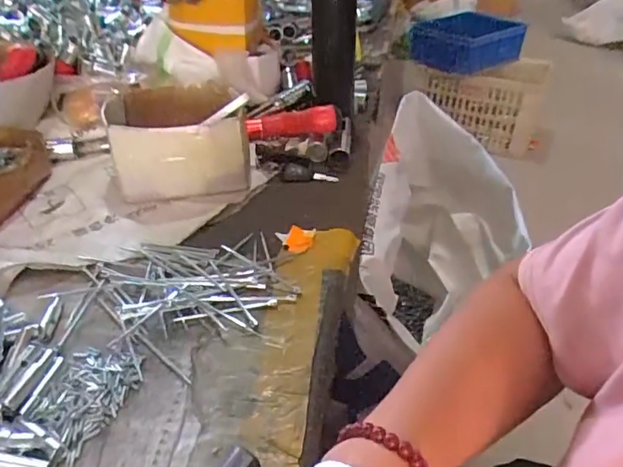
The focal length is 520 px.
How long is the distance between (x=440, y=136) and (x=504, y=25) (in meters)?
1.69

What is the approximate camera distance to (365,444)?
277 mm

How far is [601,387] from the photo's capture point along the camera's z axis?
306 millimetres

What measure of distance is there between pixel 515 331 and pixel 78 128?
0.65m

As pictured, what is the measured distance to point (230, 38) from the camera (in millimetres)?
797

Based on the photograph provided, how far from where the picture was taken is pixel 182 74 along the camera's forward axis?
0.80 metres

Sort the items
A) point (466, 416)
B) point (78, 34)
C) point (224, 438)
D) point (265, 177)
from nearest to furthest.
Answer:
point (466, 416)
point (224, 438)
point (265, 177)
point (78, 34)

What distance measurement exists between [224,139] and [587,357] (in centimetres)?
42.9

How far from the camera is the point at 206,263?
51.1cm

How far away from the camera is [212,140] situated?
588 millimetres

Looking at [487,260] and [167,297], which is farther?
[487,260]

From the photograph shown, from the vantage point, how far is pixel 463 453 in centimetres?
30.9

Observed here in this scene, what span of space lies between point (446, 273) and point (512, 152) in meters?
1.64

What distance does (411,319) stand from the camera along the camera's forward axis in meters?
1.04

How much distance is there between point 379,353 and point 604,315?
39.0 centimetres

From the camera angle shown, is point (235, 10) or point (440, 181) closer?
point (235, 10)

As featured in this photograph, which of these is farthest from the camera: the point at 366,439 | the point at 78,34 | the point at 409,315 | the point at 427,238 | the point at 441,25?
the point at 441,25

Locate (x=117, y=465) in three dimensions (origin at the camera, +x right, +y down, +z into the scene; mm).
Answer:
(-125, 150, 334)

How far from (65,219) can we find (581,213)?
2664mm

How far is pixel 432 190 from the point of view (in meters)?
0.90

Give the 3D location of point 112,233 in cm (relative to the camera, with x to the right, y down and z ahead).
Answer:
(-21.6, 0.0, 56.3)

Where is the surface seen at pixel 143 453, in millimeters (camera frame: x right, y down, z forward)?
(-111, 146, 345)
